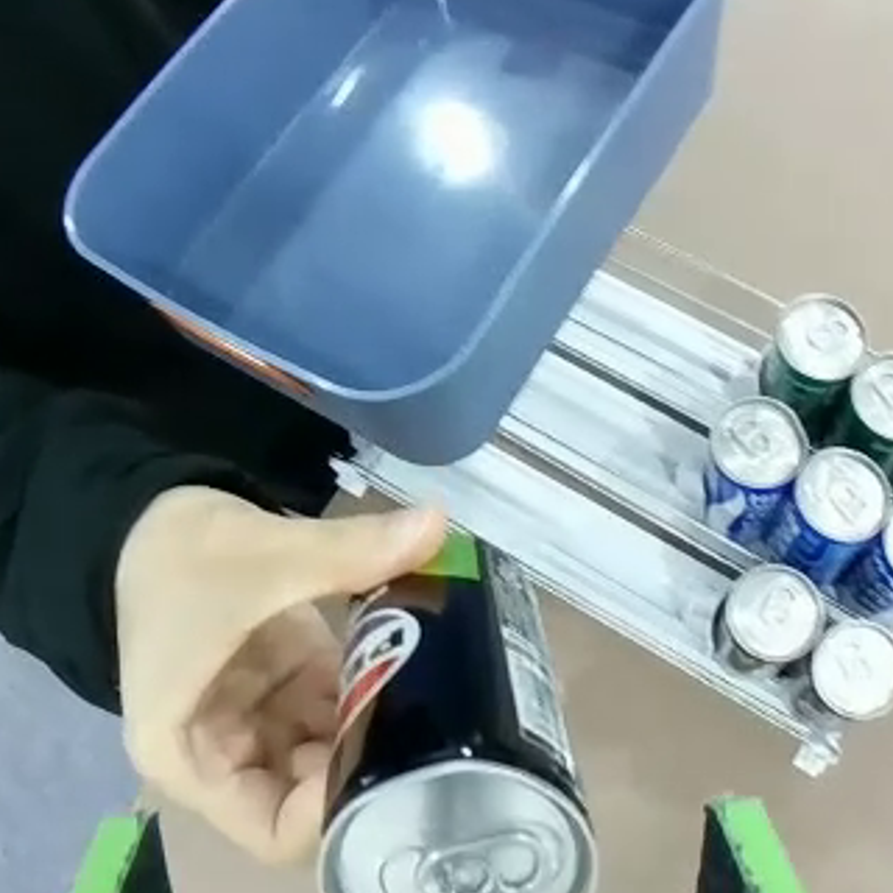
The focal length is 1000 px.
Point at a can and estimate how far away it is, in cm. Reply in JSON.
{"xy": [461, 860], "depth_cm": 17.7}
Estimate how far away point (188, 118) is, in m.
0.435
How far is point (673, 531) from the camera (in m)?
0.654
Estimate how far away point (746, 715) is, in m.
0.619
